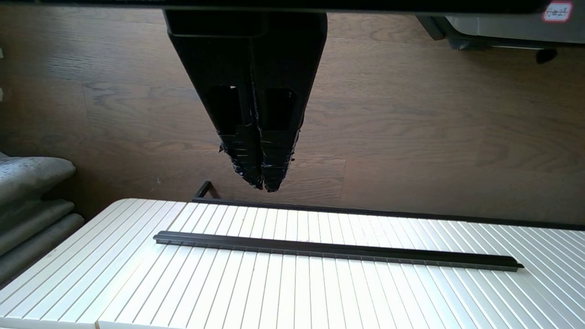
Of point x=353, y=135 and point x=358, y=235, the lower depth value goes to point x=358, y=235.
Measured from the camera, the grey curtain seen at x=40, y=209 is 705 mm away.
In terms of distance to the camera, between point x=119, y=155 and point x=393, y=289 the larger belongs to point x=119, y=155.
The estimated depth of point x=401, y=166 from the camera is 707 mm.
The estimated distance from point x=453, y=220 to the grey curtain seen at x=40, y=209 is 983 mm.
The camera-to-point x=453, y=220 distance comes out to 664 mm.
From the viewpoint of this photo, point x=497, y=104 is 648 mm away.
